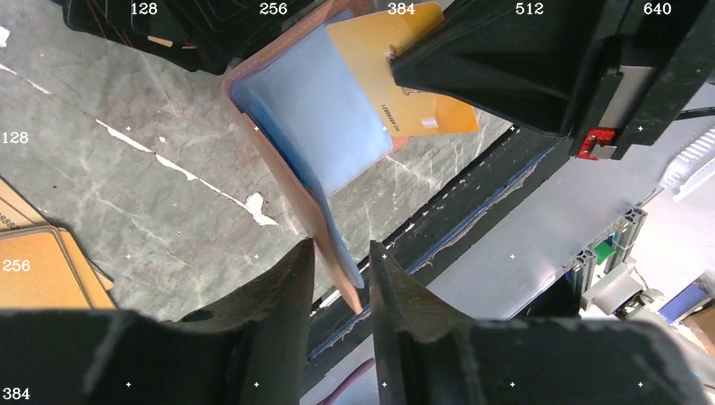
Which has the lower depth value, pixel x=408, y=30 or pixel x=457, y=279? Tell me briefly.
Pixel x=408, y=30 is nearer the lens.
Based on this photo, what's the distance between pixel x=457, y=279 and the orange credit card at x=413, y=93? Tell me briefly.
Best guess: 317 mm.
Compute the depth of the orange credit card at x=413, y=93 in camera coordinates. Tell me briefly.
The camera is 187 mm from the orange credit card at x=413, y=93.
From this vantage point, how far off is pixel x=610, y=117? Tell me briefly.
It's 117 mm away.
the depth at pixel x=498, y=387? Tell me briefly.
It's roughly 30 mm from the lens.
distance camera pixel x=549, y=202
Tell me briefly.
Depth: 444 mm.
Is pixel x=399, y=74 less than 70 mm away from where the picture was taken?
no
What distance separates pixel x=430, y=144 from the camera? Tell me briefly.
264 mm.
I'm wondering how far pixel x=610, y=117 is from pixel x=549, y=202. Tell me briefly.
I'd say 362 mm.
